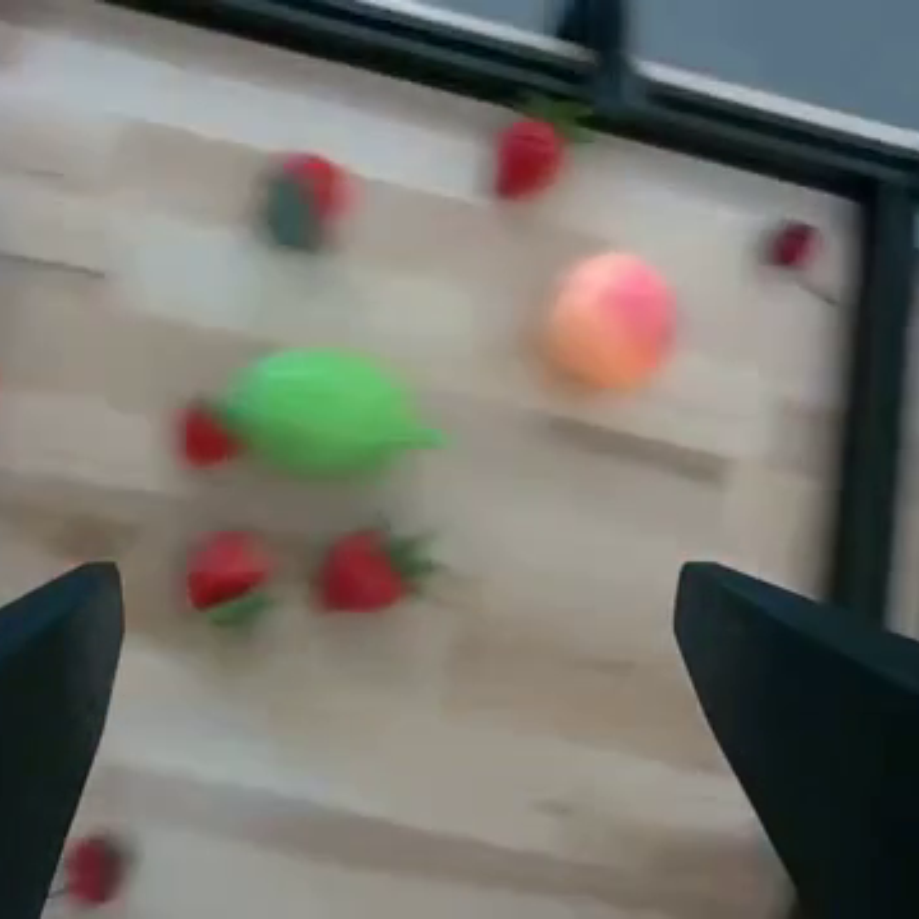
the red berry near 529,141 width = 27 millimetres.
